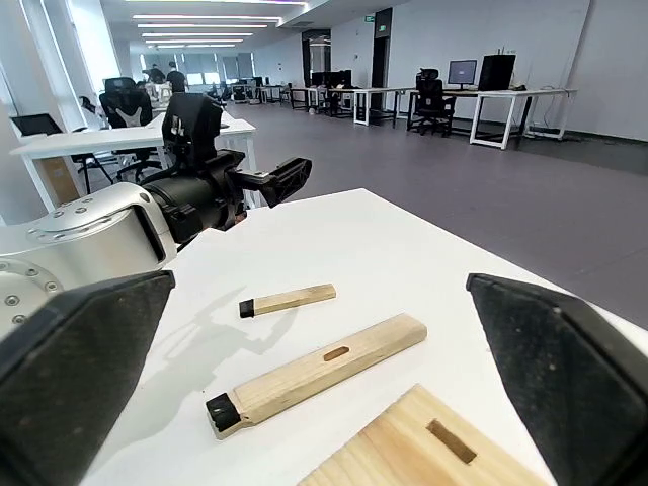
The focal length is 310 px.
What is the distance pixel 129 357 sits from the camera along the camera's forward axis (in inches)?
2.96

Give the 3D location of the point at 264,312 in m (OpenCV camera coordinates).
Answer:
(-0.075, 0.066, 0.399)

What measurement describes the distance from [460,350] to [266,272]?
0.294 m

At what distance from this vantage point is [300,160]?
274 millimetres

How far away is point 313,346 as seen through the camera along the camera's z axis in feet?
1.156

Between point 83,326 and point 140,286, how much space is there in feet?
0.070

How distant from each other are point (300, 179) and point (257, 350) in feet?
0.648

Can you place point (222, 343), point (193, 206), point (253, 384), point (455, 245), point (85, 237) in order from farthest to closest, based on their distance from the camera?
point (455, 245)
point (222, 343)
point (253, 384)
point (193, 206)
point (85, 237)

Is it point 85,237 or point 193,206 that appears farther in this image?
point 193,206

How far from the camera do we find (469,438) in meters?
0.229

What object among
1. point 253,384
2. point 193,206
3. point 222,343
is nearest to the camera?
point 193,206

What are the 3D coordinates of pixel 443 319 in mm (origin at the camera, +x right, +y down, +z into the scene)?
(150, 72, 380)

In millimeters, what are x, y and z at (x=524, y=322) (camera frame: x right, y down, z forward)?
(47, 14, 71)

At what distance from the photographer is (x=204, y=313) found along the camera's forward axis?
0.407m

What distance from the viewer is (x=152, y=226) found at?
0.202m

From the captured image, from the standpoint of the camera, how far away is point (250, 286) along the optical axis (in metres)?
0.456

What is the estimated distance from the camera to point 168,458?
0.254 m

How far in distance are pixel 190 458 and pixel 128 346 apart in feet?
0.777

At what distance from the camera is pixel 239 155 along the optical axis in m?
0.264

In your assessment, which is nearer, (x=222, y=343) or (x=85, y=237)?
(x=85, y=237)

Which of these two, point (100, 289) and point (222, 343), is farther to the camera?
point (222, 343)

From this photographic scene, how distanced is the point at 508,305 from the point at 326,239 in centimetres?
51.1

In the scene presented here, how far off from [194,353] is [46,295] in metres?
0.202
